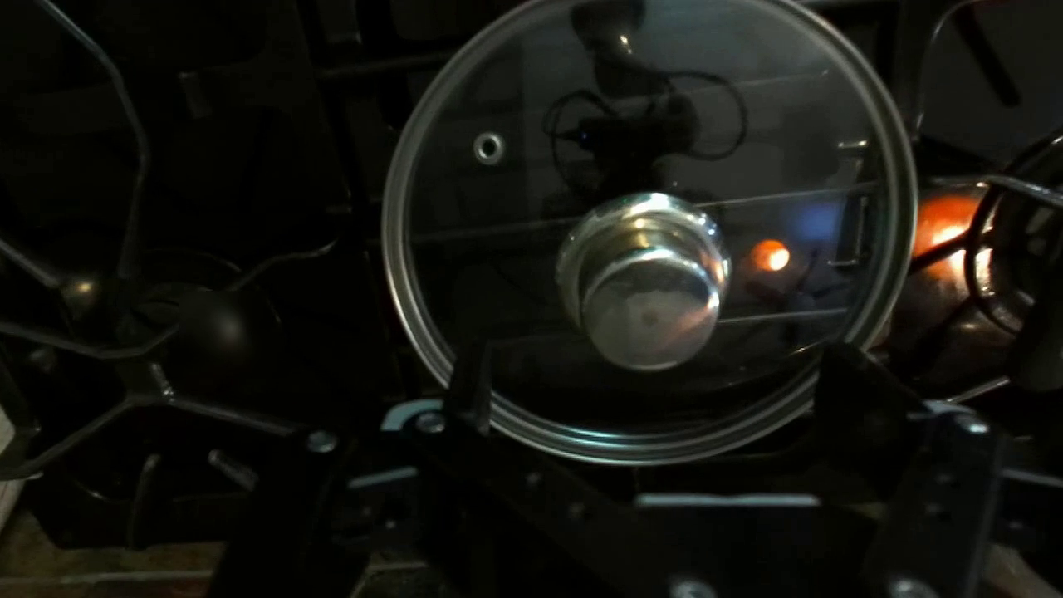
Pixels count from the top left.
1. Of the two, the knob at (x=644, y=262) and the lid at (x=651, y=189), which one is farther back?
lid
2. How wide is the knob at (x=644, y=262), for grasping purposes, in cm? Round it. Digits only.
6
